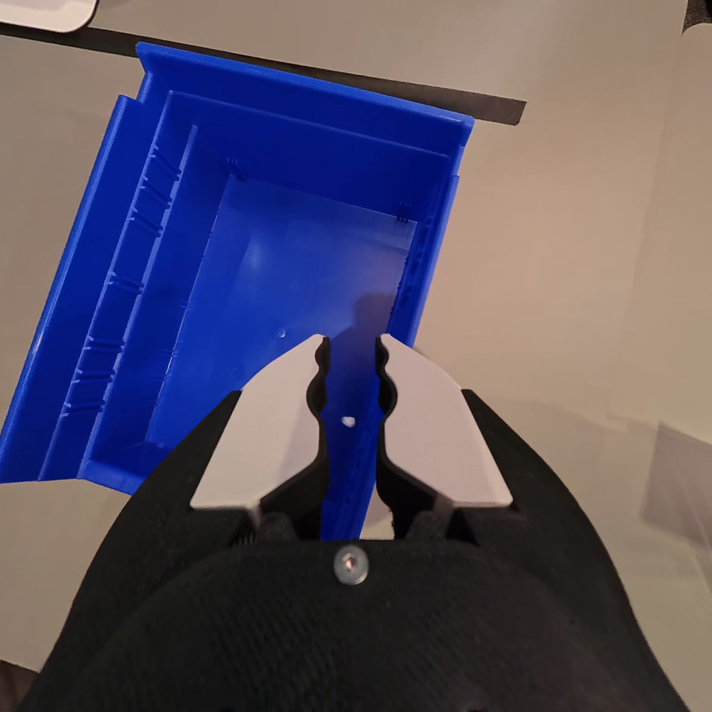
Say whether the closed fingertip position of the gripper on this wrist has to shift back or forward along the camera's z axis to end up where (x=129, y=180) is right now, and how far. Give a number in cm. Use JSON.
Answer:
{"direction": "forward", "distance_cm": 5.2}

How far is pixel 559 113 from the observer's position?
27.1 cm

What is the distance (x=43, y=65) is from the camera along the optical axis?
0.30 m

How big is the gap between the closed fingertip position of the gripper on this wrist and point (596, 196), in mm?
280

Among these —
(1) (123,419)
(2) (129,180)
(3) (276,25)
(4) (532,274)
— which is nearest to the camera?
(2) (129,180)

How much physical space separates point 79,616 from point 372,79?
1.277 feet

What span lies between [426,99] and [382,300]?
196 mm

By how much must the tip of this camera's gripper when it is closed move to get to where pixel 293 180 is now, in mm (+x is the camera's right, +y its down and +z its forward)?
(-54, -149, 119)

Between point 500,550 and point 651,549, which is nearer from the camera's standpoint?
point 500,550

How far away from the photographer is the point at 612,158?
0.27 metres

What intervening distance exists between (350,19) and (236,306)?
0.30 meters

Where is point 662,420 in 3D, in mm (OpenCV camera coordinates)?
(284, 60, 277)

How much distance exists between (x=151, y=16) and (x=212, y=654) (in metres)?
0.49

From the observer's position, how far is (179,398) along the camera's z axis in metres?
0.27

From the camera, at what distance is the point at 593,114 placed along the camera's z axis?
0.27 meters

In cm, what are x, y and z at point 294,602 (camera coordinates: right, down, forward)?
(-0.9, 3.8, 4.6)

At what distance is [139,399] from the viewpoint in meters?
0.25

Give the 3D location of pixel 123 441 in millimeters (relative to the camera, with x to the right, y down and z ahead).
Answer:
(-192, 71, 247)

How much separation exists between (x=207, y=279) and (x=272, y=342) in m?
0.09

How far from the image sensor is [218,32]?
0.29 m

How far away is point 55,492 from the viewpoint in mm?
276

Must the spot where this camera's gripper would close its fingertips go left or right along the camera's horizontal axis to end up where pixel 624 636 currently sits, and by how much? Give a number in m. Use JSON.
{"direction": "right", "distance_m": 0.042}

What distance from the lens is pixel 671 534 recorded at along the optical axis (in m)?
0.27

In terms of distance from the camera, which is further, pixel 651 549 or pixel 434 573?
pixel 651 549

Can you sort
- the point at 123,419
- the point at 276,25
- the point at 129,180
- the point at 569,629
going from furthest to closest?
the point at 276,25 > the point at 123,419 > the point at 129,180 > the point at 569,629

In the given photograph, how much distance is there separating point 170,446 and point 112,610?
0.26 meters
